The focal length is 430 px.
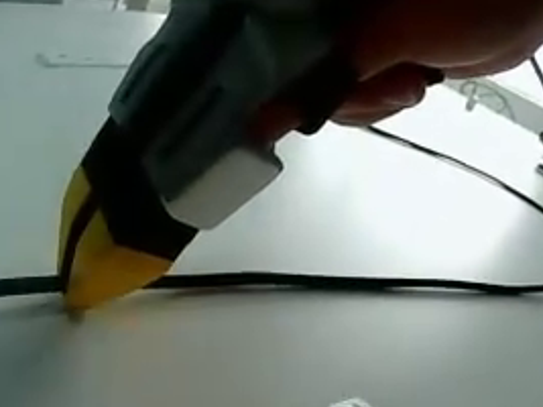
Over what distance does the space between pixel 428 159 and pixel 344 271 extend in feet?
1.098

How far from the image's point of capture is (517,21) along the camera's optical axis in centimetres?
10.4

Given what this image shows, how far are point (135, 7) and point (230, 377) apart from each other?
3.894 meters

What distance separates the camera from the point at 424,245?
0.296 meters

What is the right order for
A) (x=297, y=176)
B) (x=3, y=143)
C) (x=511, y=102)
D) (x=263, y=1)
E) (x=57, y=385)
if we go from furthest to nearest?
(x=511, y=102), (x=297, y=176), (x=3, y=143), (x=57, y=385), (x=263, y=1)

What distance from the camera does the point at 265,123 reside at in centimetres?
11.4

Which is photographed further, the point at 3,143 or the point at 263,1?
the point at 3,143

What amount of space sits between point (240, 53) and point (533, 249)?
1.213ft

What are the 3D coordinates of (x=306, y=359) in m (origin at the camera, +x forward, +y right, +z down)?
(0.169, 0.013, 0.064)

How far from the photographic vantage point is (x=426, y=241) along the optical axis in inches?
11.91

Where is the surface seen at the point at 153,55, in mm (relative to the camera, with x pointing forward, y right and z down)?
(140, -42, -51)

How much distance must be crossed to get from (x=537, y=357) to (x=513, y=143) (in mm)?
984

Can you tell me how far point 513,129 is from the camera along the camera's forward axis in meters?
1.408

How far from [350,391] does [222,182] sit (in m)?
0.100

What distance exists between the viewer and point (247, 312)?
18.5cm

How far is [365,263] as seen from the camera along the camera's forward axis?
251 mm

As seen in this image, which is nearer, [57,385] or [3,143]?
[57,385]

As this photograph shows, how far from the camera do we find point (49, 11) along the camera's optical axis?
2.585ft

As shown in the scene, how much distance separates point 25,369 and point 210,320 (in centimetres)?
8.0

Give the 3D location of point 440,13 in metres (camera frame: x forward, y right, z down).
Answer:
(0.104, 0.044, -0.053)

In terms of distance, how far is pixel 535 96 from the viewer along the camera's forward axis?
6.999ft

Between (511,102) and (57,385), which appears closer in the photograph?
(57,385)

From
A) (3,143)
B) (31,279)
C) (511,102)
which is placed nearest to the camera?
(31,279)
